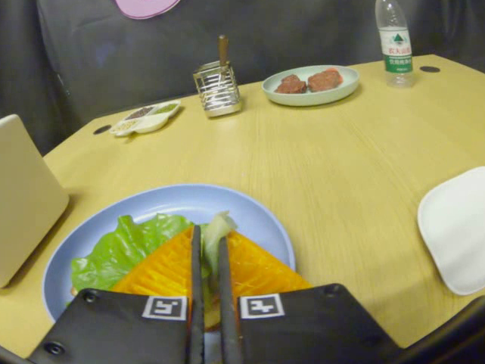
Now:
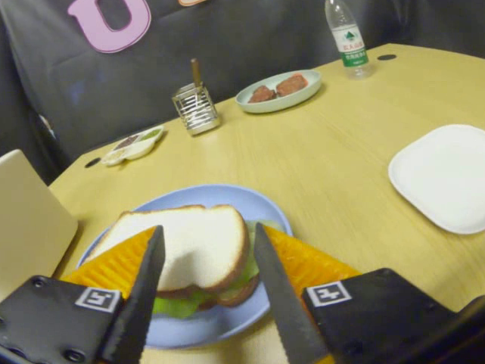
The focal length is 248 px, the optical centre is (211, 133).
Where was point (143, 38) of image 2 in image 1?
[174, 8]
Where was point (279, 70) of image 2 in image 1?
[315, 61]
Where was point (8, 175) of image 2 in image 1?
[3, 141]
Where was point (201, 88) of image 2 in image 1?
[227, 68]
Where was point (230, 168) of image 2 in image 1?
[242, 164]
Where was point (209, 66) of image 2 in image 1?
[240, 45]
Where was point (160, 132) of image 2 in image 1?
[176, 107]
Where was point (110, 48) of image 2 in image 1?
[139, 14]
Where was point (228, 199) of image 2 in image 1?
[227, 205]
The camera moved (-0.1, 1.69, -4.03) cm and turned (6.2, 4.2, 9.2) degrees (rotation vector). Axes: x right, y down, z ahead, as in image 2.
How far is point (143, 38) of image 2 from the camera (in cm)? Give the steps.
Same point in image 1: (174, 8)
Lens distortion: too large to triangulate
Depth by eye ≈ 79.4 cm
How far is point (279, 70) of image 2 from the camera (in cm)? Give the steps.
Same point in image 1: (315, 61)
Lens distortion: too large to triangulate
Depth by eye ≈ 81.8 cm
